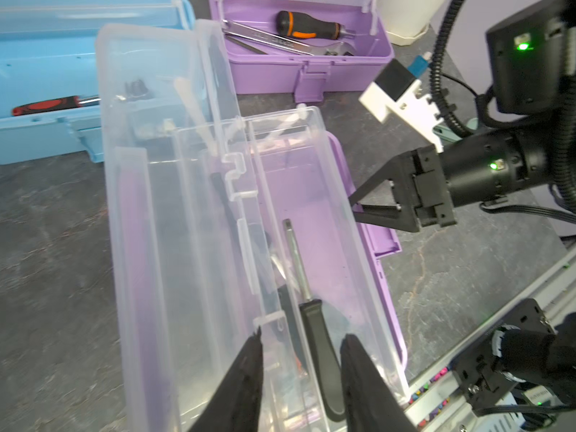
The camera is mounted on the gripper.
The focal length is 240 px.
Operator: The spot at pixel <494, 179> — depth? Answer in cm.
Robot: Roughly 18.6 centimetres from the viewpoint.
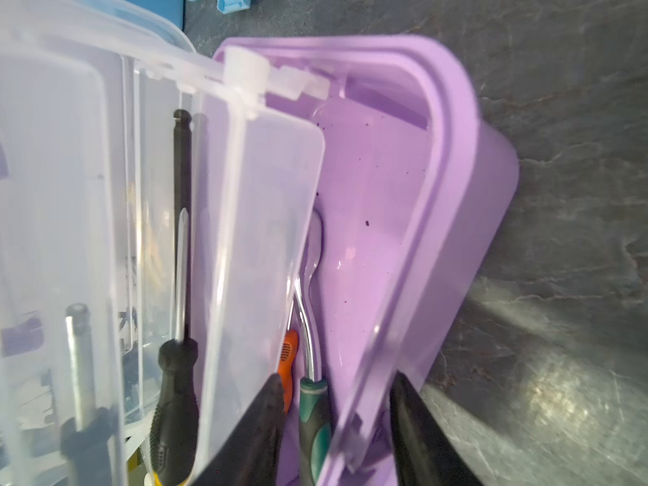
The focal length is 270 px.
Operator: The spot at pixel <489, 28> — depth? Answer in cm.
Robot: Roughly 11.3 centimetres from the viewpoint.
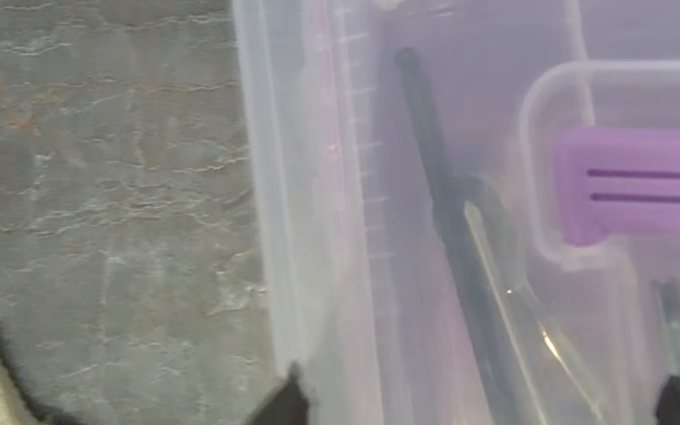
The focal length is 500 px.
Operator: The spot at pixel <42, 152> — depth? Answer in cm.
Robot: Roughly 30.3 centimetres from the viewpoint.
